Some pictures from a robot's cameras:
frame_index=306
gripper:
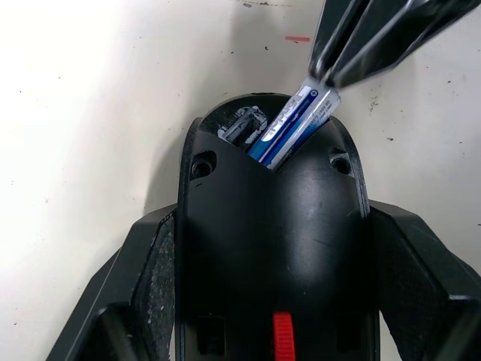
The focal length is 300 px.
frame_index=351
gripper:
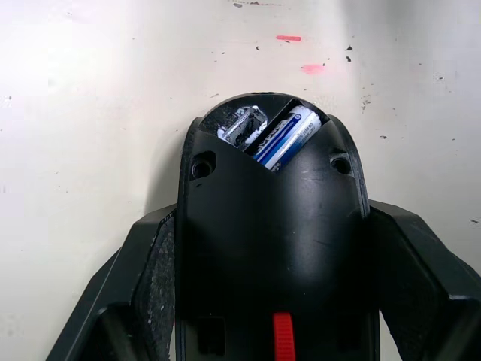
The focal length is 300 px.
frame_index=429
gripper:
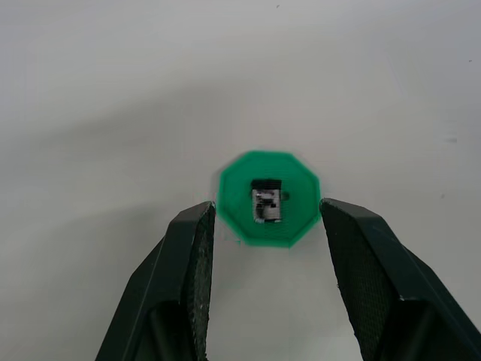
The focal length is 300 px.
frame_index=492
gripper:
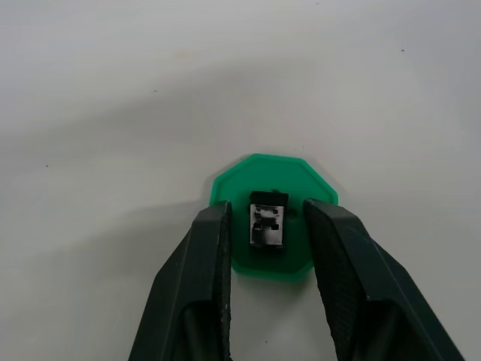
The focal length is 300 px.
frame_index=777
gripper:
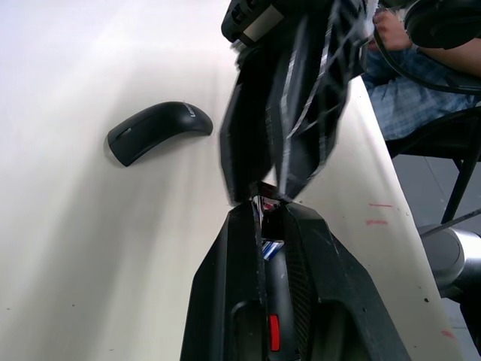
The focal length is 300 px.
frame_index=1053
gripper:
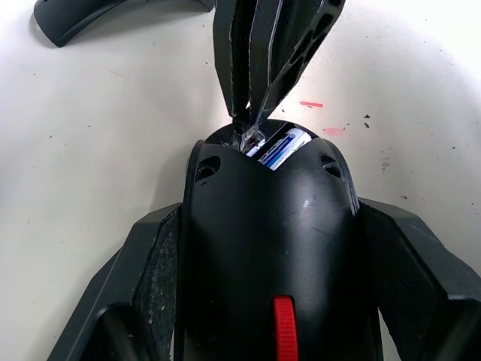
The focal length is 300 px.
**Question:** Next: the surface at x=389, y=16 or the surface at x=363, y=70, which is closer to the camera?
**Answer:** surface at x=363, y=70

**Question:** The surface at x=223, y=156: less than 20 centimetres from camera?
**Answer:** yes

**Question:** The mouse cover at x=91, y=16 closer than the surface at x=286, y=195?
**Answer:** no

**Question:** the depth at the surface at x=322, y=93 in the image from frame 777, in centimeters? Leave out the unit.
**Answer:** 9.3

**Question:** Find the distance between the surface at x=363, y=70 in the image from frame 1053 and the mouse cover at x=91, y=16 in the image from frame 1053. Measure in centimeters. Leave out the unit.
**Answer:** 15.6

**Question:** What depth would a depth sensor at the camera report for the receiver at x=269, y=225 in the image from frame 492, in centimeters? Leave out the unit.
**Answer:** 9.5

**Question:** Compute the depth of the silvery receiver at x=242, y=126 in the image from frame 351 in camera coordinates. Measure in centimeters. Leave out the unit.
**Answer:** 9.6

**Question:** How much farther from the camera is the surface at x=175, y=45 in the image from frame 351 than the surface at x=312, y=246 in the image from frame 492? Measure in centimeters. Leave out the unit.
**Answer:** 4.1

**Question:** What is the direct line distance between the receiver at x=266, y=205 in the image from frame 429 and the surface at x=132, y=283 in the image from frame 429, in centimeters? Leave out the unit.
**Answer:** 7.8

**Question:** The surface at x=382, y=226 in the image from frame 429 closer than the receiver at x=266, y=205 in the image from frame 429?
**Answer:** yes

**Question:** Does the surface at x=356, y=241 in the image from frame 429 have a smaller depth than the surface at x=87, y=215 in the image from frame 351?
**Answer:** yes

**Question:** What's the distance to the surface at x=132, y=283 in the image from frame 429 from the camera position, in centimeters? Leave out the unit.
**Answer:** 6.3

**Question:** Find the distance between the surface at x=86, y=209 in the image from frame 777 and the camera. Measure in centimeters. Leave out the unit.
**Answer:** 26.2

